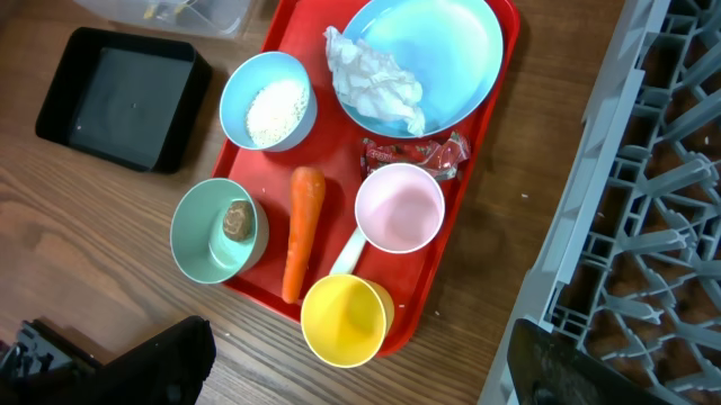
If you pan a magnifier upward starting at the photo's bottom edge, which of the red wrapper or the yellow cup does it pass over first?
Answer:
The yellow cup
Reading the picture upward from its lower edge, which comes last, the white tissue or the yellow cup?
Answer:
The white tissue
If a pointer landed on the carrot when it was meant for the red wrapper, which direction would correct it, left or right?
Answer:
Right
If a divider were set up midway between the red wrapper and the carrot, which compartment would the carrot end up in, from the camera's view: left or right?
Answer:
Left
